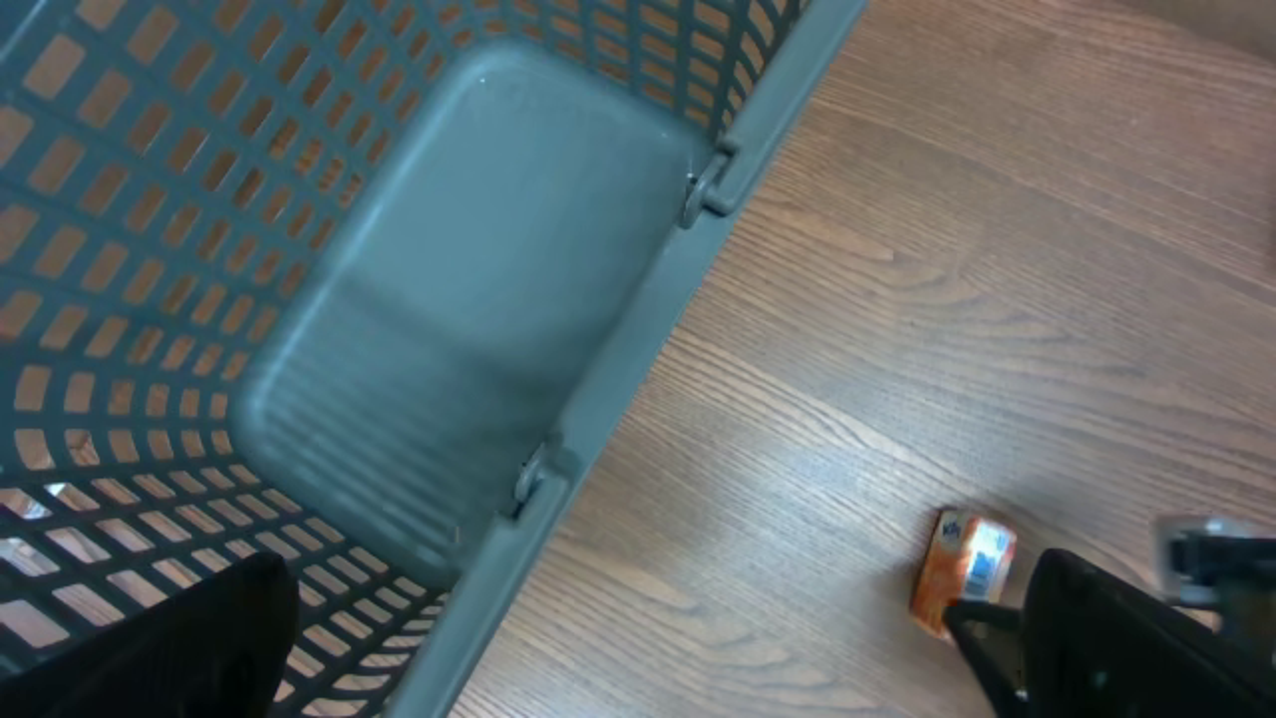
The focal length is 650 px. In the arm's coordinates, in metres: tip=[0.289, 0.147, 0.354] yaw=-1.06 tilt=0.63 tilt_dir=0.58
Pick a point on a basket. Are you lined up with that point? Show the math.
Basket: at (369, 210)
Where the gripper would land if it went straight down: (664, 499)
Error right in the picture ≈ -0.216 m
Error up in the picture ≈ 0.204 m
Picture right, in the arm's axes = (cos(yaw), sin(yaw)) = (cos(-1.06), sin(-1.06)) = (0.489, -0.872)
Picture up, in the arm's axes = (-sin(yaw), cos(yaw)) = (0.872, 0.489)
Move = error right × picture right + error up × picture up = -0.216 × (0.489, -0.872) + 0.204 × (0.872, 0.489) = (0.072, 0.288) m
New position = tip + move = (0.289, 0.147) + (0.072, 0.288) = (0.361, 0.435) m
Distance to move = √(0.072² + 0.288²) = 0.297 m
Lined up (within 0.02 m)? 0.297 ≥ 0.02, so no
